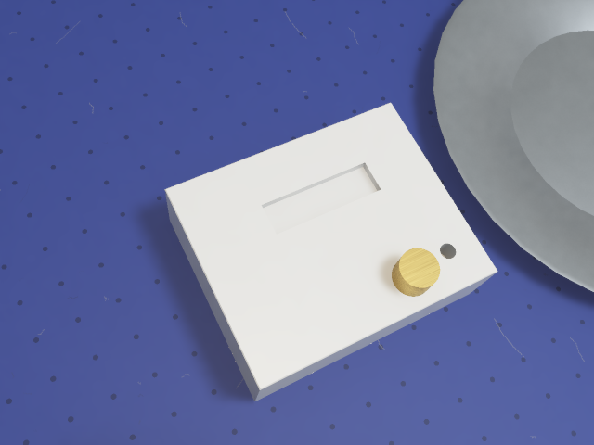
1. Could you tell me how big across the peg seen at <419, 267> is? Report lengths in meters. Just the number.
0.02
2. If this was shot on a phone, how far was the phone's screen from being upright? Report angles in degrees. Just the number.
66
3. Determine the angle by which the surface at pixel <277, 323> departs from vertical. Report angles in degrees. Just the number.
90
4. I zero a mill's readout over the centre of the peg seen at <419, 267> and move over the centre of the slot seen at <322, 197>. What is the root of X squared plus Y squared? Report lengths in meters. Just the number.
0.06
